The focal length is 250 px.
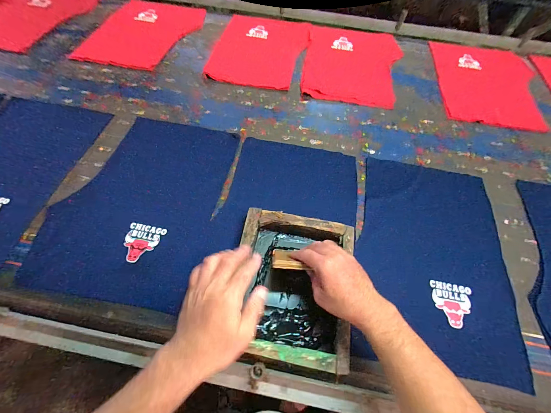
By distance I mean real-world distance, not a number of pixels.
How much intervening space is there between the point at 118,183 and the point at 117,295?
0.869 ft

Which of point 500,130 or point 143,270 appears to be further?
point 500,130

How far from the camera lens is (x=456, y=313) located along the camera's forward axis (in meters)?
0.508

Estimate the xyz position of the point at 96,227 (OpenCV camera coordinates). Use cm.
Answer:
(-39.1, 4.6, 55.6)

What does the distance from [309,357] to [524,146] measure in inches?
33.35

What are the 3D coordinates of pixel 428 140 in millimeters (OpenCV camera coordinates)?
(444, -191, 739)

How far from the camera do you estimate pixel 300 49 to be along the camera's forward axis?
3.097ft

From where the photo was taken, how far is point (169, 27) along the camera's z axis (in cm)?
107.7

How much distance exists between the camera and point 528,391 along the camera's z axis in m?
0.458

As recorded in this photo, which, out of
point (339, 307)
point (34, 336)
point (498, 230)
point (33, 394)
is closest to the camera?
point (339, 307)

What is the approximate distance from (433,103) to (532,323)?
2.119ft

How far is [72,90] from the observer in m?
0.780

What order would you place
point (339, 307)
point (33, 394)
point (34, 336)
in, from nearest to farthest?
point (339, 307) → point (34, 336) → point (33, 394)

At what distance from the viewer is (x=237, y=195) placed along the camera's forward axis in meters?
0.623

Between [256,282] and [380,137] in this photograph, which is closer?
[256,282]

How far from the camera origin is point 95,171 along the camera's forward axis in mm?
629

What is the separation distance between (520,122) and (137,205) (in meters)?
1.129

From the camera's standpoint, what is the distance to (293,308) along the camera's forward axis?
0.499 meters

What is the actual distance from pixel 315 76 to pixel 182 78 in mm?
445

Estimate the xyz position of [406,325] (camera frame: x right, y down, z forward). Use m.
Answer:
(0.182, 0.166, 0.354)

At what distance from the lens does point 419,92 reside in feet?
2.723

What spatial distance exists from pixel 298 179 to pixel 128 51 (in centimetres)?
85.1

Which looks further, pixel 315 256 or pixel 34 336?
pixel 34 336
